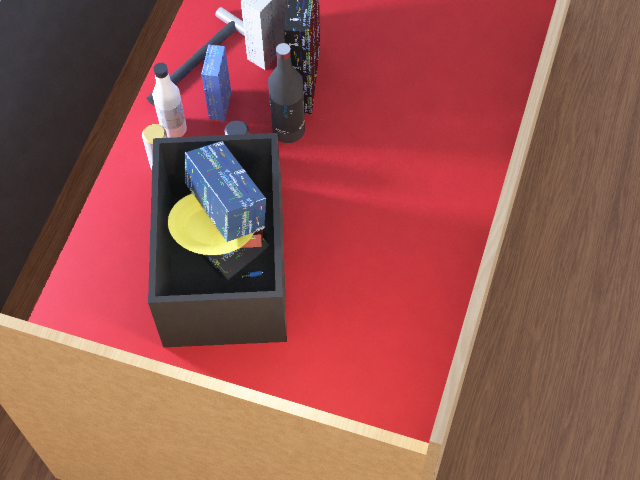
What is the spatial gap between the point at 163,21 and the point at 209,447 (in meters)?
1.799

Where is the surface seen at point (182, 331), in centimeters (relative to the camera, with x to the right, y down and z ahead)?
(-28.1, 18.7, 232.1)

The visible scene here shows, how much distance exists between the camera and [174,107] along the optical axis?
2.536 metres

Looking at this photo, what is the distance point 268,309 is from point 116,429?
0.402 m

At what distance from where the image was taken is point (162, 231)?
2359mm

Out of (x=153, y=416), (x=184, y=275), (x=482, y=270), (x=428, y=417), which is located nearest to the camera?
(x=482, y=270)

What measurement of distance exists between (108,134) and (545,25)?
4.439 feet

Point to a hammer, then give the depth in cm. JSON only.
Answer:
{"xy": [200, 54], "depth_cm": 272.3}

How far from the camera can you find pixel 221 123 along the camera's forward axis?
2.657 m

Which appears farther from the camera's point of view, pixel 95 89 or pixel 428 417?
pixel 95 89

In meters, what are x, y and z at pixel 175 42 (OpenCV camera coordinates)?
(-0.352, -0.481, 2.772)

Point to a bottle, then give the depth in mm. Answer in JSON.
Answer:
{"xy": [286, 98], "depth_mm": 2473}

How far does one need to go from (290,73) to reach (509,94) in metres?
0.568

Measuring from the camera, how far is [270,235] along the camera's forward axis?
2.510 metres

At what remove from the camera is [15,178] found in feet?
9.810

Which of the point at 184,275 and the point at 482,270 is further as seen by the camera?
the point at 184,275

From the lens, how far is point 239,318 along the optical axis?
227.8 cm

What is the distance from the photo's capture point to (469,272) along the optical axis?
2.463 meters

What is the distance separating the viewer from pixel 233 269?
2.389 m
